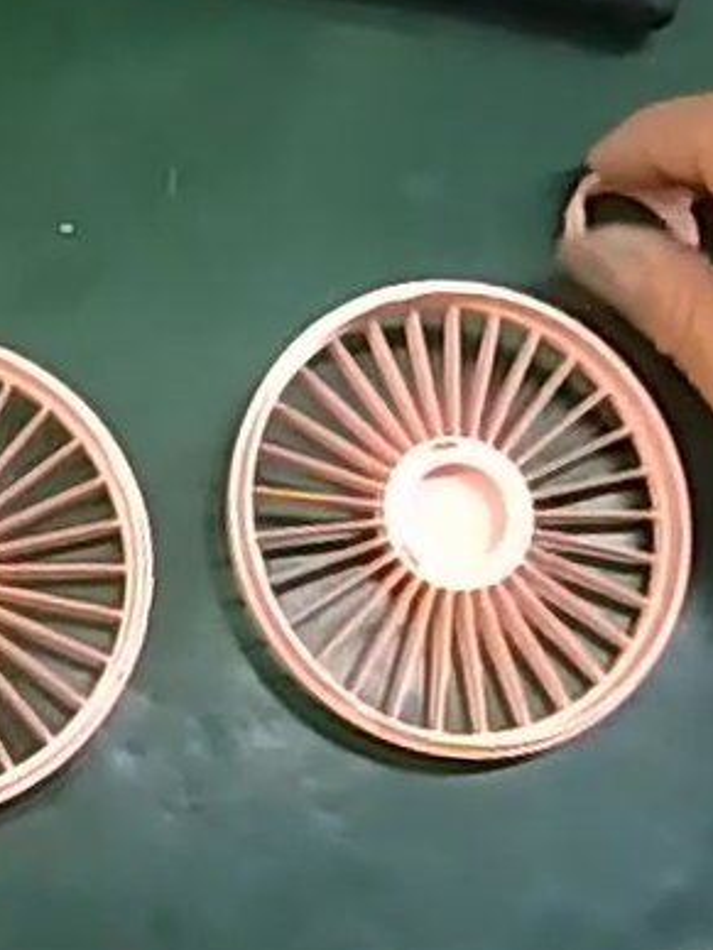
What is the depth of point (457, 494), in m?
0.309
